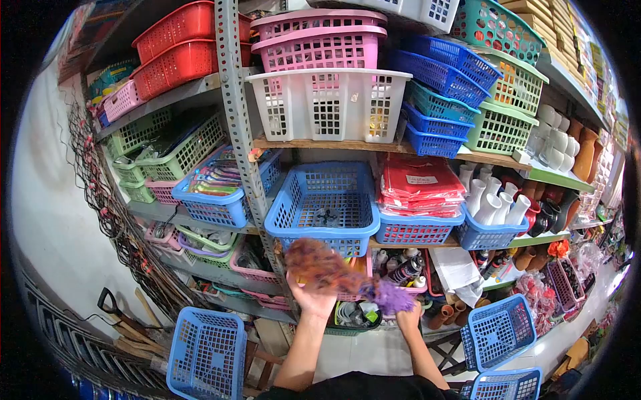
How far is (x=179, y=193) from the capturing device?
0.553 m

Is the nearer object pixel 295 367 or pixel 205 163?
pixel 295 367

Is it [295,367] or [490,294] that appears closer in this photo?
[295,367]

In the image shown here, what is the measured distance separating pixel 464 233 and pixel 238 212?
74.0 centimetres

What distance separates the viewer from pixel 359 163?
0.843 m

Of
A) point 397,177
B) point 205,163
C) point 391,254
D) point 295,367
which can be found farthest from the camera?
point 391,254

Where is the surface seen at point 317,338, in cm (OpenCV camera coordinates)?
(-1.5, 28.6, 34.6)

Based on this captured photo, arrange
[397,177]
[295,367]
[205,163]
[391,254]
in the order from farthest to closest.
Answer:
[391,254] → [205,163] → [397,177] → [295,367]

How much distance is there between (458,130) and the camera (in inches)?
13.20

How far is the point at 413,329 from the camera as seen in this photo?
0.397m

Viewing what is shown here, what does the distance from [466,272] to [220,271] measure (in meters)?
1.228

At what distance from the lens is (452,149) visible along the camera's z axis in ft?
1.229

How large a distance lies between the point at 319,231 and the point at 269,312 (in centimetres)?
115.6

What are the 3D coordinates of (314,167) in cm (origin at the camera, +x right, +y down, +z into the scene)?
(-4.4, -13.1, 85.3)

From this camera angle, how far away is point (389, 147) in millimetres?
437

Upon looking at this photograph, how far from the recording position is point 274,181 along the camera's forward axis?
2.622 feet

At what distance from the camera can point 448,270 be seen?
74.5cm

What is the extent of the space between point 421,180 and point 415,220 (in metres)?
0.127

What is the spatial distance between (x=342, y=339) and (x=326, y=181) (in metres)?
1.187

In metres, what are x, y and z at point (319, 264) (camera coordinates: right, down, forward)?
(-0.008, 0.095, 0.282)

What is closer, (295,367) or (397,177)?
(295,367)

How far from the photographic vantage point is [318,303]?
1.203 ft

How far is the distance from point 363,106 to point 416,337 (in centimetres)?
55.4
